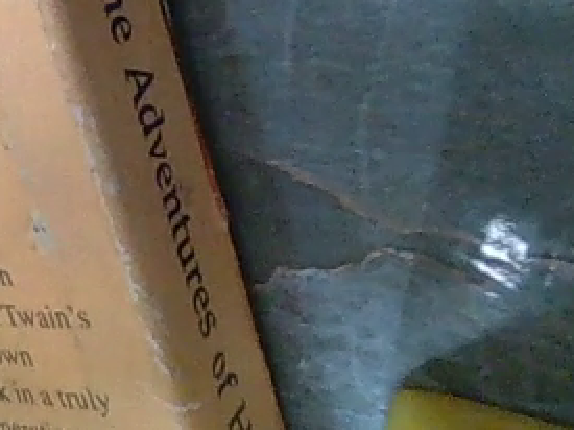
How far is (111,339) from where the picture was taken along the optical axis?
0.277 ft

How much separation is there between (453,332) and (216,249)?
26 millimetres

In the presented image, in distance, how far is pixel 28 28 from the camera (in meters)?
0.070

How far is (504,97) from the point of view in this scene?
0.076 m

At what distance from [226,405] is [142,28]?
0.138 feet

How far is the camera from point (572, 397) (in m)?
0.086

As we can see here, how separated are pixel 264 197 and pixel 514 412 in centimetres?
3.4

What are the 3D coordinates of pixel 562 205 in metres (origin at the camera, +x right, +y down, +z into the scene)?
(0.024, -0.001, 0.078)

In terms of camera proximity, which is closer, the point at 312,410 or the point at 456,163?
the point at 456,163

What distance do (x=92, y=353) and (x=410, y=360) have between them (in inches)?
1.34

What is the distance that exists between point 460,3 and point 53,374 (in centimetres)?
5.8

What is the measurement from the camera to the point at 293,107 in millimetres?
86

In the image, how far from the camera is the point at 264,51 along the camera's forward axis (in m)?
0.084

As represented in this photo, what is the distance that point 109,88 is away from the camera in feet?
0.245

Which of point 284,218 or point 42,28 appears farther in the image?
point 284,218

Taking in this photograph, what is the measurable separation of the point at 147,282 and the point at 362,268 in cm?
2.4

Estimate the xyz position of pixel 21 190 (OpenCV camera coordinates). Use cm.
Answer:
(-2.7, -0.2, 8.0)

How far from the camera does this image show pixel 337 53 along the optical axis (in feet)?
0.265

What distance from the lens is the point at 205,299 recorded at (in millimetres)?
89

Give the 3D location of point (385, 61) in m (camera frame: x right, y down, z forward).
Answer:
(0.009, -0.015, 0.079)
